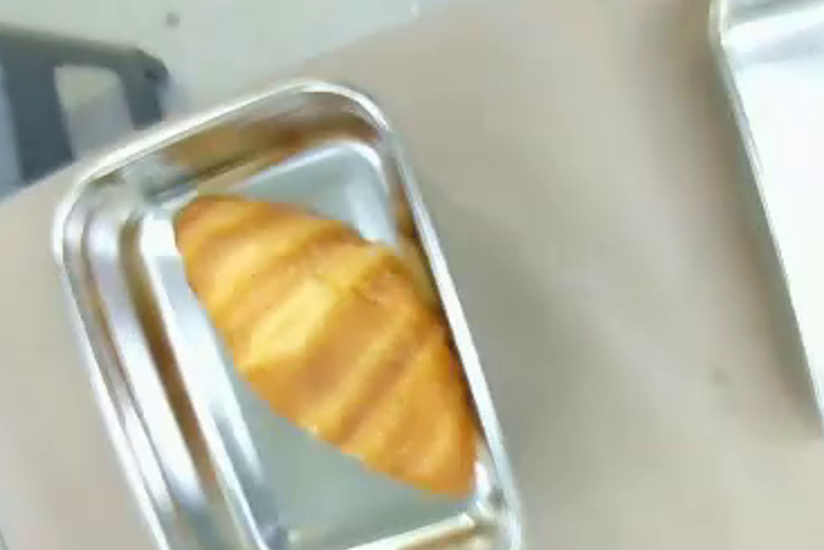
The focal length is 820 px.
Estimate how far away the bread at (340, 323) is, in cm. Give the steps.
Physical size ≈ 6.9 cm
Edges: (286, 417), (385, 248)
Size in pixels = √((385 − 286)² + (417 − 248)²) = 196 px
Distance from the camera = focal length × physical size ÷ size in pixels = 820 × 6.9 ÷ 196 = 28.9 cm
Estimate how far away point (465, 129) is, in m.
0.299
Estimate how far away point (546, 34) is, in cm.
28.8
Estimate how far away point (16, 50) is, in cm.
81.2
